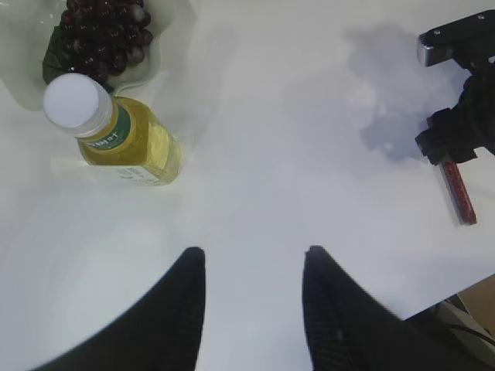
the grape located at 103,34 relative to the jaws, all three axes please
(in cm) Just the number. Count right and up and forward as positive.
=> -15.7, 6.4, 32.9
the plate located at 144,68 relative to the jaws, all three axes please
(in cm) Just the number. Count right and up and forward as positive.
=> -12.6, 2.7, 35.9
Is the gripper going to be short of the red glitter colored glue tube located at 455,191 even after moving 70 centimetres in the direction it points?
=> No.
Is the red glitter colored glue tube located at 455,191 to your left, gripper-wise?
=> No.
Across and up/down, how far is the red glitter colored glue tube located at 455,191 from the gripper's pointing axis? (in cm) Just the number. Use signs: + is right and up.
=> 23.1, -10.2
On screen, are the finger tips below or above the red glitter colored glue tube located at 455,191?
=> Below.
